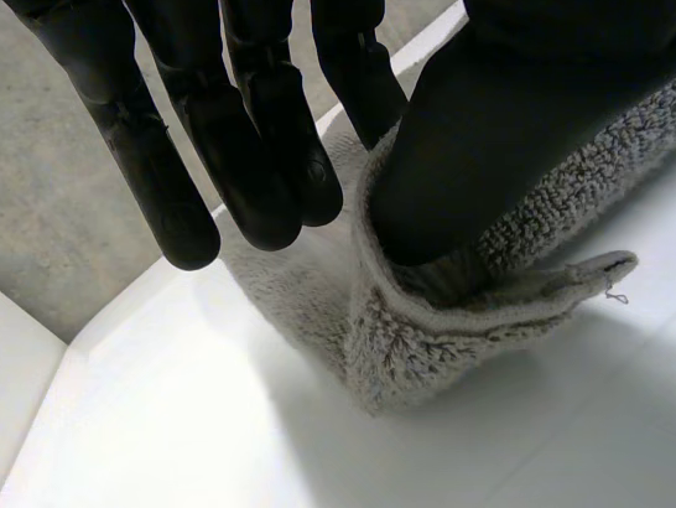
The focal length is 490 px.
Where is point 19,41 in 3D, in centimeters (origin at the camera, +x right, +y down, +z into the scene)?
(-33.5, -22.3, 49.9)

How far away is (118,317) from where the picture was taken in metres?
0.501

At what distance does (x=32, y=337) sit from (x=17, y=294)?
0.225ft

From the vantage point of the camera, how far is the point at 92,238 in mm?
568

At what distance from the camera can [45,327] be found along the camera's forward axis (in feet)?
1.843

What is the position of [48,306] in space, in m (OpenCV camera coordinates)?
(-0.346, 0.063, 0.570)

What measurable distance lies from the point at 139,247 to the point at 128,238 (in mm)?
16

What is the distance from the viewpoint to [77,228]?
1.837 ft

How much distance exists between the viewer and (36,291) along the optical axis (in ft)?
1.844

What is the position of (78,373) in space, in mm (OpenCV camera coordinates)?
(-238, 110, 437)

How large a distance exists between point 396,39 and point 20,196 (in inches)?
19.29

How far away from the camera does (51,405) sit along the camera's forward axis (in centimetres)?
41.5

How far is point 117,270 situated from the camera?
0.586 metres

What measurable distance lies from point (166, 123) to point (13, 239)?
0.219m

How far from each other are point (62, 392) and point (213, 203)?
10.74 inches

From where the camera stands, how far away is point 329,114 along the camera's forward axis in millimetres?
602

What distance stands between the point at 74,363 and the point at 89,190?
20.2cm

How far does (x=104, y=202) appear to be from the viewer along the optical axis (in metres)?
0.563
